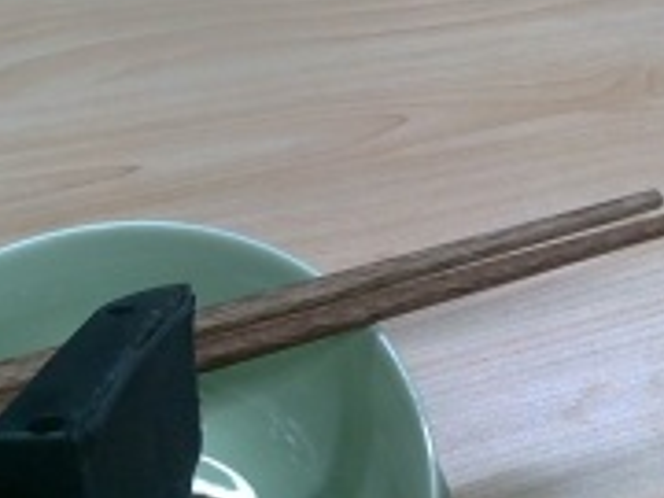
quick check: pixel (149, 156) or the green bowl at (359, 407) closer to cam?
the green bowl at (359, 407)
Give me the range from the camera to pixel (271, 193).
about 27.7 centimetres
Please determine whether pixel (503, 451) is closer to the camera than pixel (252, 344).
nope
Which is the closer of the two, pixel (647, 392) or pixel (186, 304)?
pixel (186, 304)
What distance is there between the green bowl at (359, 407) and pixel (647, 392)?
about 10.8 centimetres
camera to pixel (304, 344) distance pls
about 17.7 centimetres
Work out how far pixel (149, 156) is from pixel (186, 304).
about 20.0 centimetres
